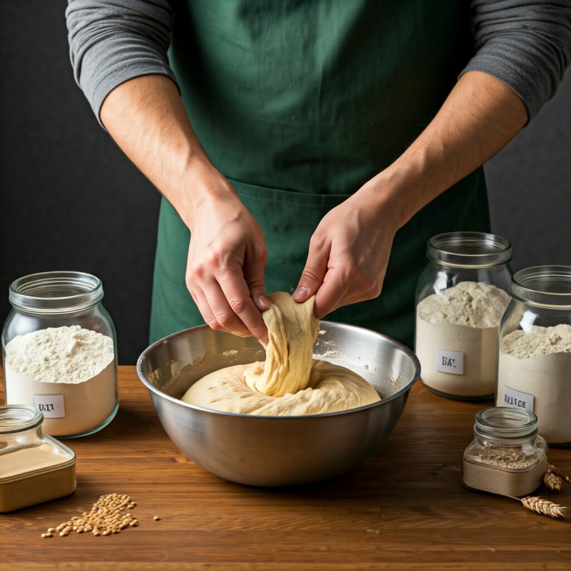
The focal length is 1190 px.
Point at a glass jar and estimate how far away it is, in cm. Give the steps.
Position in the image: (461, 313)
Edge pixels: (453, 397), (469, 232)
Size in pixels = √((469 - 453)² + (397 - 232)²) = 166 px
Real size ≈ 20.1 cm
Depth = focal length · real size / size in pixels = 1190 · 20.1 / 166 = 144.1 cm
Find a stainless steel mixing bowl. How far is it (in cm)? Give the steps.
Position in the image: (276, 433)
Edge pixels: (153, 403), (402, 408)
Size in pixels = √((402 - 153)² + (408 - 403)²) = 249 px
Real size ≈ 25.1 cm
Depth = focal length · real size / size in pixels = 1190 · 25.1 / 249 = 120.0 cm
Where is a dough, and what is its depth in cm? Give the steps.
Position in the image: (283, 372)
Edge pixels: (185, 393), (363, 379)
Size in pixels = √((363 - 185)² + (393 - 379)²) = 179 px
Real size ≈ 19.5 cm
Depth = focal length · real size / size in pixels = 1190 · 19.5 / 179 = 129.6 cm
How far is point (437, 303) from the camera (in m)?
1.441
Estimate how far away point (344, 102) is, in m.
1.557
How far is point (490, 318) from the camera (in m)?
1.409
